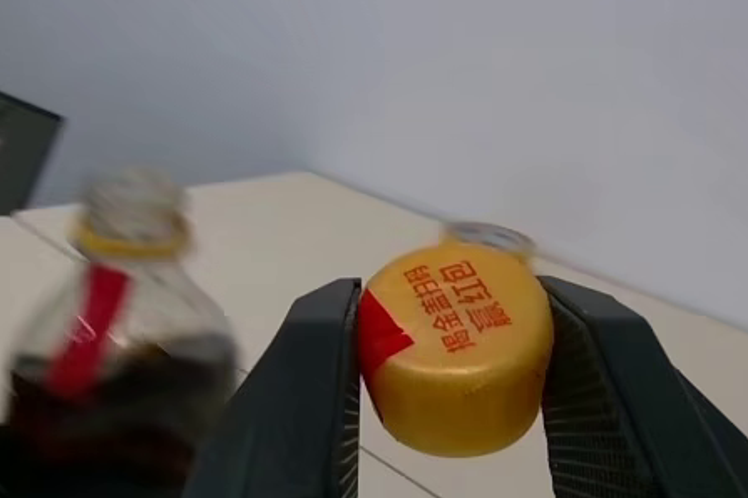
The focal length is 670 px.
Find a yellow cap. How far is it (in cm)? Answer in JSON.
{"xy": [454, 318], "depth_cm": 8.7}
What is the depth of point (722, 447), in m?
0.063
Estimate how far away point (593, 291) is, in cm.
9.0
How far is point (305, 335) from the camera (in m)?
0.076
